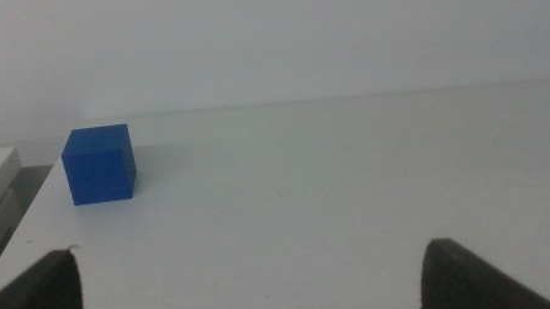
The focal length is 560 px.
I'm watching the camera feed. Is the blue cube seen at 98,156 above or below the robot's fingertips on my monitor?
above
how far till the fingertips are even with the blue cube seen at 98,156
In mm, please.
329
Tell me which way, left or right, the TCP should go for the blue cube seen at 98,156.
left
